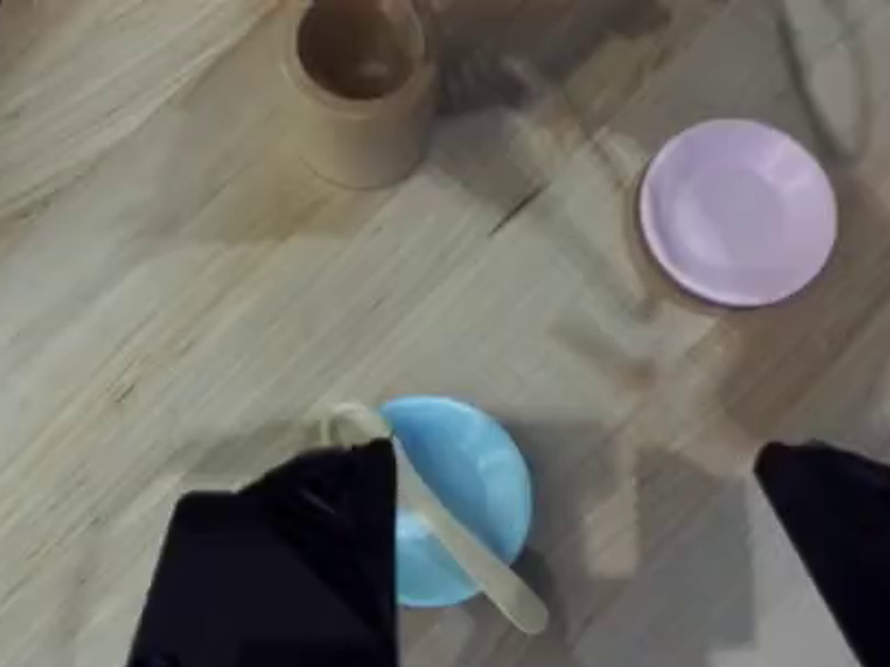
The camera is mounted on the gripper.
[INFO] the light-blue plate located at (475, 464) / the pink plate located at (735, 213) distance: 151 mm
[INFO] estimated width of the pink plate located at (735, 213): 80 mm
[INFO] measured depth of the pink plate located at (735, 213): 328 mm
